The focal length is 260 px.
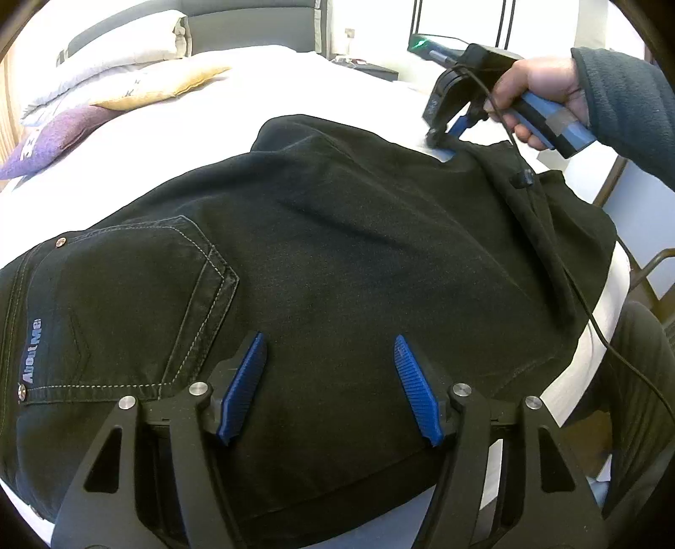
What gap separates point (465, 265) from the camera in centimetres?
15.0

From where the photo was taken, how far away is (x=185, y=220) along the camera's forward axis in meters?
0.15

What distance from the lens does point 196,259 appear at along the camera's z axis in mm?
136

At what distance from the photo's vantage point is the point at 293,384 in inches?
4.32

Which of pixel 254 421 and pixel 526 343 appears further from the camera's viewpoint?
pixel 526 343

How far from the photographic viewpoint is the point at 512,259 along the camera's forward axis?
18.2 cm

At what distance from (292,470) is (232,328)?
72mm

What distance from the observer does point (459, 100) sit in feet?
0.69

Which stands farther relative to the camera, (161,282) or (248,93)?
(248,93)

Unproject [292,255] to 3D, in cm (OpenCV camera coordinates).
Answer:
(-2.2, -1.2, 14.8)

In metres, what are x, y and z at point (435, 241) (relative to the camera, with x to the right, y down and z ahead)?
(0.065, -0.022, 0.154)

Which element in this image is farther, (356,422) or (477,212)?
(477,212)

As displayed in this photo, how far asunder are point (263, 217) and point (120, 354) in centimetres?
11.9

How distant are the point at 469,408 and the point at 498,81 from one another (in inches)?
11.97

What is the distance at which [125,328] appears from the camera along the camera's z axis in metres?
0.10

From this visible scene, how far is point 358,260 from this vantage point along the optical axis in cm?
15.1

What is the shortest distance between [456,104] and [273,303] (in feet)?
0.89

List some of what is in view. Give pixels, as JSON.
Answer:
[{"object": "chair", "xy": [645, 270]}, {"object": "black cable", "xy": [598, 333]}, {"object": "white bed", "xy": [202, 126]}]
